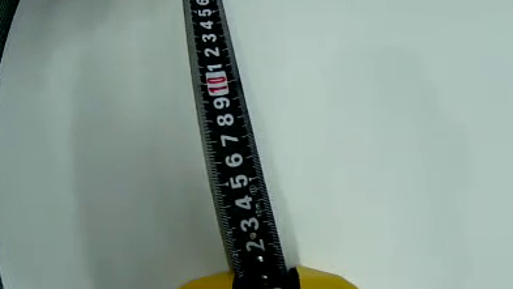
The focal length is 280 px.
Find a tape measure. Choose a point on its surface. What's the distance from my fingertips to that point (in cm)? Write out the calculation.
Where the fingertips would meet: pixel (276, 267), depth ~ 12.5 cm
Tape measure: pixel (233, 162), depth ~ 11.7 cm
Ahead = object depth - fingertip depth = 11.7 - 12.5 = -0.8 cm
Right of the fingertips ~ -1.9 cm
Down from the fingertips ~ -5.2 cm
Straight-line distance = sqrt(ahead**2 + right**2 + down**2) = sqrt((-0.8)**2 + (-1.9)**2 + (-5.2)**2) = 5.6 cm
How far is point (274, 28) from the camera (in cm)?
15.5
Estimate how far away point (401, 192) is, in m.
0.132
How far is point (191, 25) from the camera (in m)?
0.136
